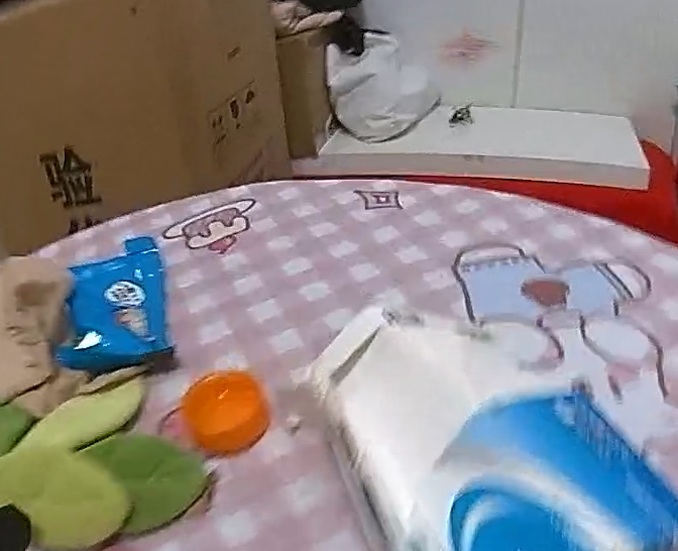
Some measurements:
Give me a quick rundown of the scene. A round table with a pink and white checked cover holds a large white and blue soft pack, a small blue packet, an orange round plastic piece and some green leaf-shaped fabric. Behind it are a big cardboard box, a white plastic bag and a flat white slab or box. The image is a bit blurry.
Judge whether the soft tissue pack at (x=518, y=492) lies more than 10 inches away from the camera. True or false? false
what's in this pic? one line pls A checked tabletop with several small items and a white and blue pack on it, with cardboard and a white bag in the background.
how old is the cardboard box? Can't tell its age from a photo.
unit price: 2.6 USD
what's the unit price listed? 2.6 USD
Looking at this photo, what's the depth of the point at (x=506, y=532) in inches? Leave out the unit. 5.4
